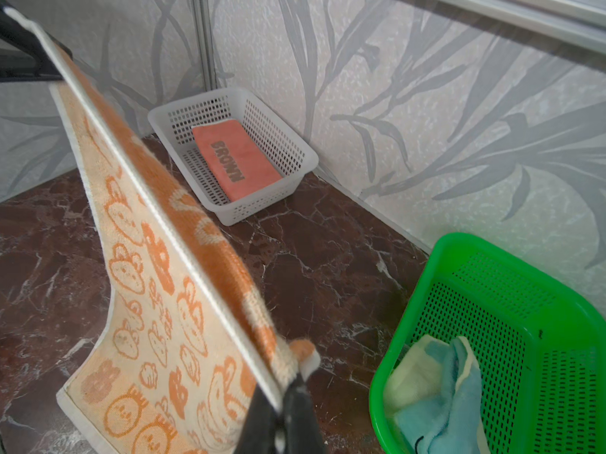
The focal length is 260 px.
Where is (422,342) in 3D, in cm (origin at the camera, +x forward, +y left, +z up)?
(44.8, -19.4, -18.0)

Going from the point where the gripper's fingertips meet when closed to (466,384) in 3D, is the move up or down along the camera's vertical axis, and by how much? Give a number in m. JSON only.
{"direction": "down", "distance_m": 0.142}

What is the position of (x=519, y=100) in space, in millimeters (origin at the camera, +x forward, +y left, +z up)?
(401, -305, 169)

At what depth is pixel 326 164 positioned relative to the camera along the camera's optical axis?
0.70 m

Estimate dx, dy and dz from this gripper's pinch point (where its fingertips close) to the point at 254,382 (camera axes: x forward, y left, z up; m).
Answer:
(-0.006, 0.006, 0.000)

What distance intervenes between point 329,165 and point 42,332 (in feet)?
2.19

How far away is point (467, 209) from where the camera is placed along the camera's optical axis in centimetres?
52.9

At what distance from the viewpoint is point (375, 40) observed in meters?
0.47

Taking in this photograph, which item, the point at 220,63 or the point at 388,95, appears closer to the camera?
the point at 388,95

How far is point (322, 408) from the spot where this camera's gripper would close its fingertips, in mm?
366

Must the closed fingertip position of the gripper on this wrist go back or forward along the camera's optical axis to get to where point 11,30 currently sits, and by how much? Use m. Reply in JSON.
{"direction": "forward", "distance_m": 0.032}

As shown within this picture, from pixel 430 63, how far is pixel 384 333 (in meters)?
0.43

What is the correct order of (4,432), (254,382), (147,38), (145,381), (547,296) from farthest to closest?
(147,38) → (547,296) → (4,432) → (145,381) → (254,382)

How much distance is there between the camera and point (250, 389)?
10.5 cm

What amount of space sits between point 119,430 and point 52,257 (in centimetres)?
34.5

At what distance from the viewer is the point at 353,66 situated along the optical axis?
520mm

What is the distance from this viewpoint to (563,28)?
0.32 meters

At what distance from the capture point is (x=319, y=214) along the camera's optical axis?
0.61 m

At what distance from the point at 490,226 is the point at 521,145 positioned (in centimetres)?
14.9

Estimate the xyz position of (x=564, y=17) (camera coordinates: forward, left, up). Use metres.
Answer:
(0.319, -0.287, 0.217)

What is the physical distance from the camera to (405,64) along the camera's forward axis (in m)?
0.46

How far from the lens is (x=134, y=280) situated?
0.648 ft

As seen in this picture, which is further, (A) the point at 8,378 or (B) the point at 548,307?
(B) the point at 548,307

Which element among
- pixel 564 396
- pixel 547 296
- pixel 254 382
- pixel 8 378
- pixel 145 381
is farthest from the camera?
pixel 547 296

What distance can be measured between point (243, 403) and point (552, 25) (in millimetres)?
466

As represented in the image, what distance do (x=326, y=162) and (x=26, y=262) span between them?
2.226 feet
